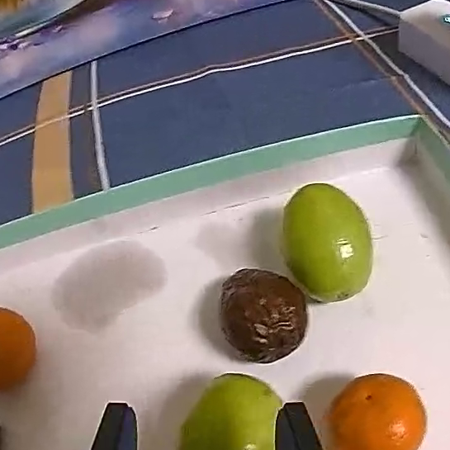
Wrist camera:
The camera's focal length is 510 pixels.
If x increases rightward in the image, is the image x of the dark round fruit at column 265, row 310 minus the image x of the power strip positive or negative? Answer in JSON. -> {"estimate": "negative"}
Scanning the photo from right to left, which object comes up first: the power strip or the dark round fruit at column 265, row 310? Answer in JSON. -> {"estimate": "the power strip"}
When handing tools across in bottom-to-top image order, which of the power strip or the dark round fruit at column 265, row 310 passes over last? Answer in JSON. -> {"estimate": "the power strip"}
